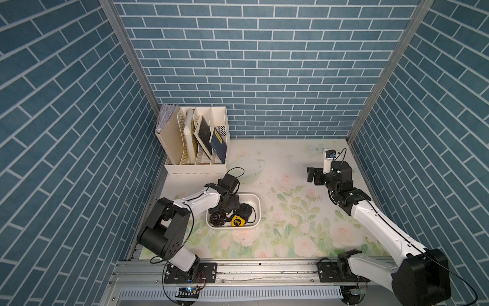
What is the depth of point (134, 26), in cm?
77.8
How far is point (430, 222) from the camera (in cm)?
70.8
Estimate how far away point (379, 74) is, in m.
0.941
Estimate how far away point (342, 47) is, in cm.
84.2
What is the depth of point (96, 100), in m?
0.671
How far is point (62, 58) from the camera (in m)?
0.546
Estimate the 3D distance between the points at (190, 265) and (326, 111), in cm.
102.1
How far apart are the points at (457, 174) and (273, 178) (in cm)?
71.1
